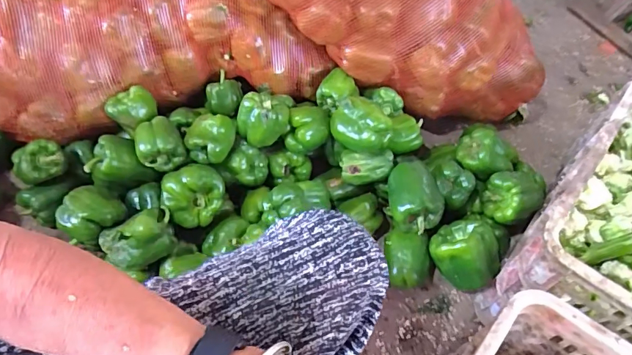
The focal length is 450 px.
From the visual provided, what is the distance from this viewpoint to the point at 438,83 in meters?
0.85

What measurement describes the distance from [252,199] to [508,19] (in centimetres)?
63.8

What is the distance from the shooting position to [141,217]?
694mm

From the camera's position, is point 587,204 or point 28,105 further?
point 28,105

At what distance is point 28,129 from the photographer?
31.70 inches

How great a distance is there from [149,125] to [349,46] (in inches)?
14.75

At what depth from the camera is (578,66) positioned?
1.14 m

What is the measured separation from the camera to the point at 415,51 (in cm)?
80.9

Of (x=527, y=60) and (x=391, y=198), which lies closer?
(x=391, y=198)

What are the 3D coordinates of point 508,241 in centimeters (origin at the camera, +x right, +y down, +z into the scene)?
(34.5, 11.5, 80.3)

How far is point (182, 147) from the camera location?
0.74m

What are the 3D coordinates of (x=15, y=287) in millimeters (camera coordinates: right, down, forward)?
(-190, 69, 279)

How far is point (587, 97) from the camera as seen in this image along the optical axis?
1.07 m

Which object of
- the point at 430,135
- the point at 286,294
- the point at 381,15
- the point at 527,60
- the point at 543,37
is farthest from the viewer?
the point at 543,37

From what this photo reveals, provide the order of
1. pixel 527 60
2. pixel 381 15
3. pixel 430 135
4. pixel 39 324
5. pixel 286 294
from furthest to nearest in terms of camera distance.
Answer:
pixel 430 135
pixel 527 60
pixel 381 15
pixel 286 294
pixel 39 324

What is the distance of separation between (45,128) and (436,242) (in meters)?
0.73

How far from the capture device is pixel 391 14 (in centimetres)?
75.2

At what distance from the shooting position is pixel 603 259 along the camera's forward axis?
63.2cm

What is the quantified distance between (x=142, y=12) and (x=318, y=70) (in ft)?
1.13

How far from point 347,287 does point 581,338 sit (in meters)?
0.29

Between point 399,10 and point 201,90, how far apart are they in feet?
1.38

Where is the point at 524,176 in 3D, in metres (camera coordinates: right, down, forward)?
(0.372, -0.002, 0.799)

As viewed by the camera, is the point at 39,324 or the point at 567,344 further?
the point at 567,344
